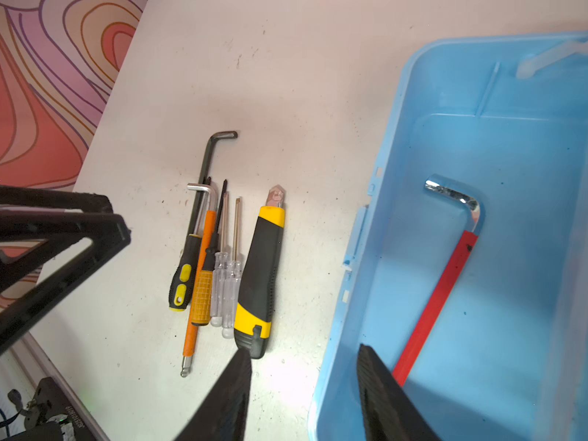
Along the viewing direction, how far away is the red-sleeved hex key at pixel (438, 301)? Use inches. Roughly is fine. Answer in a sentence.

Looking through the camera, the red-sleeved hex key at pixel (438, 301) is about 7 in away.

Can you tell me which is farther away, point (366, 128) or point (266, 62)? Answer in a sentence.

Comparing how far point (366, 128) and point (266, 62) are from the camera, the farther is point (266, 62).

Point (244, 343) — depth? Use inches. Roughly is fine. Answer in a sentence.

In camera coordinates, point (244, 343) has a depth of 10 in.

What's the distance to point (511, 113) from the camera position? Use inches. Roughly is fine. Answer in a sentence.

The distance between the lens and point (511, 113) is 8 in.

Camera distance of point (472, 404)? Use inches. Roughly is fine. Answer in a sentence.

From the lens, point (472, 404) is about 7 in away.

Please compute the straight-line distance between point (319, 267) and the red-sleeved hex key at pixel (438, 301). Use inches. Roughly is fine. Answer in a sentence.

The direct distance between point (319, 267) and the red-sleeved hex key at pixel (438, 301) works out to 4 in.

Tell me how far into the scene point (319, 267) sits, measured from the camera. Use inches. Roughly is fine. Answer in a sentence.

Point (319, 267) is at a depth of 10 in.

